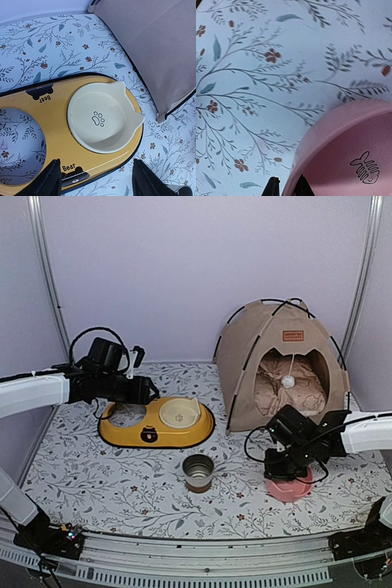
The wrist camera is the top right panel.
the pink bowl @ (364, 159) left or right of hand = right
